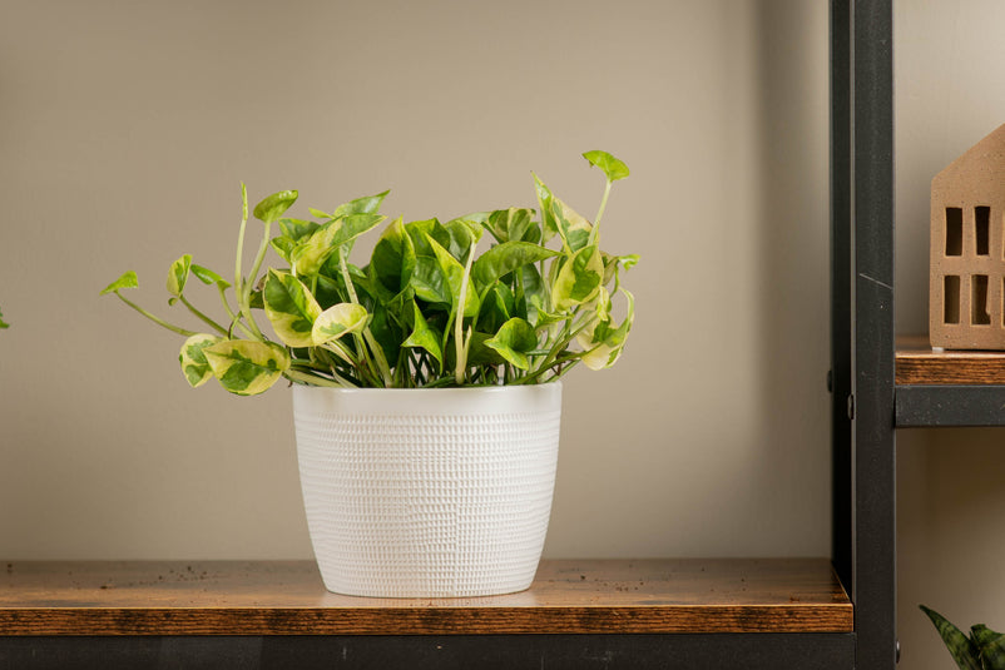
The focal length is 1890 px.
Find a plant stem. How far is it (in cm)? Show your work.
Position in the image: (460, 318)
Edge pixels: (459, 383), (476, 238)
Size in the image = sqrt((476 - 459)^2 + (383 - 238)^2) = 146 px
Real size: about 8.9 cm
Depth = focal length * real size / size in the image = 1890 * 8.9 / 146 = 115.2 cm
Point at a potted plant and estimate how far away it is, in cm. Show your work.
Position in the image: (414, 372)
Edge pixels: (237, 241), (553, 481)
Size in the image = sqrt((553 - 237)^2 + (481 - 241)^2) = 397 px
Real size: about 24.3 cm
Depth = focal length * real size / size in the image = 1890 * 24.3 / 397 = 115.7 cm
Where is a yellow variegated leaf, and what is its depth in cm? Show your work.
Position in the image: (247, 365)
Edge pixels: (207, 361), (288, 367)
Size in the image = sqrt((288 - 207)^2 + (367 - 361)^2) = 81 px
Real size: about 5.0 cm
Depth = focal length * real size / size in the image = 1890 * 5.0 / 81 = 116.7 cm
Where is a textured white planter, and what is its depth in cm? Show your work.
Position in the image: (429, 486)
Edge pixels: (303, 489), (554, 484)
Size in the image = sqrt((554 - 303)^2 + (489 - 484)^2) = 251 px
Real size: about 15.3 cm
Depth = focal length * real size / size in the image = 1890 * 15.3 / 251 = 115.2 cm
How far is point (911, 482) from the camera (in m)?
1.347
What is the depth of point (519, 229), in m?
1.200
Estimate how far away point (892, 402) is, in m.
1.145
